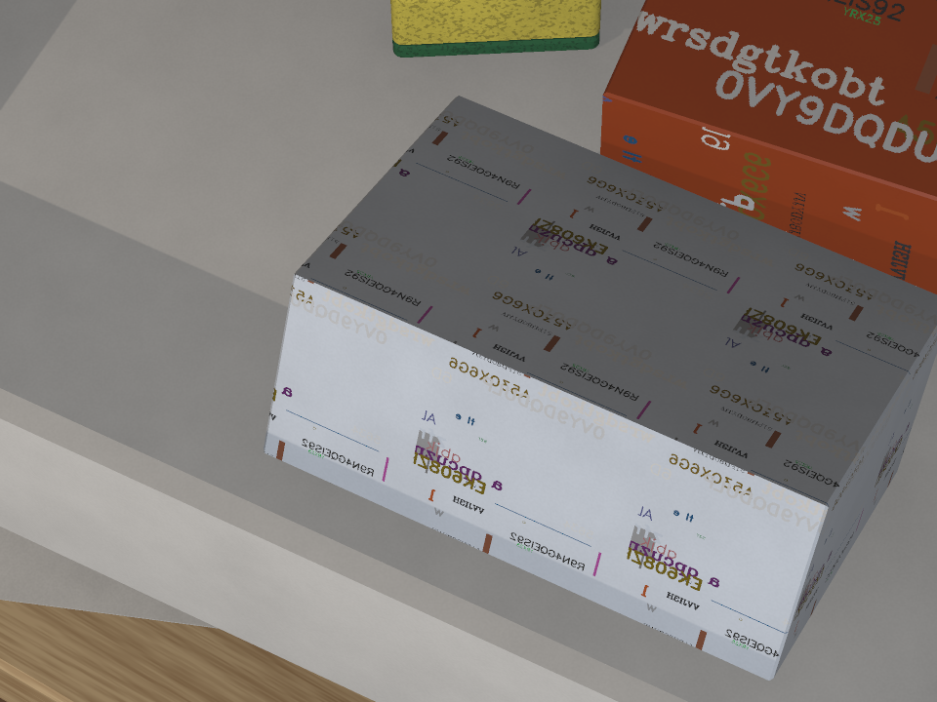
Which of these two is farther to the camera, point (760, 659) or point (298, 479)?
point (298, 479)

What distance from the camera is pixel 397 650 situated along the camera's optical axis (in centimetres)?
91.9

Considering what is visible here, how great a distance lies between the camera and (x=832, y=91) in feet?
3.150

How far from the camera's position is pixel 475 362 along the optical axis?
0.897m

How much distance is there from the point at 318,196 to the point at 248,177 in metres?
0.023

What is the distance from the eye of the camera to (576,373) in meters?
0.896

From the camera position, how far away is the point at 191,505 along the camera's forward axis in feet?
2.969

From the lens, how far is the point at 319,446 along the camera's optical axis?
3.078 ft

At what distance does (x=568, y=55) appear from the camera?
3.494ft

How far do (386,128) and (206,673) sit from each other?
0.191 meters

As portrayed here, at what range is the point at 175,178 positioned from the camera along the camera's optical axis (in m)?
1.043

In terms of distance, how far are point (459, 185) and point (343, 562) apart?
121mm

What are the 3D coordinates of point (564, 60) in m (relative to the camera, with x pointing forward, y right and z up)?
(1.064, 0.030, 0.092)

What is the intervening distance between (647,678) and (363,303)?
0.143m

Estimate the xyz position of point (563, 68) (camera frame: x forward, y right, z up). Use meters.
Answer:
(1.062, 0.030, 0.089)

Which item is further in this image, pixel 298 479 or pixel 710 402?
pixel 298 479

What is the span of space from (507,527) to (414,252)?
0.080 m

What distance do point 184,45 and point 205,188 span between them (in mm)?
55

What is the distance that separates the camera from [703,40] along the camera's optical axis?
3.180 feet

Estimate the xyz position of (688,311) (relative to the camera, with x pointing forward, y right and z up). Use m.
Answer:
(0.925, 0.060, 0.011)

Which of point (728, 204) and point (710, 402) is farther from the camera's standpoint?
point (728, 204)
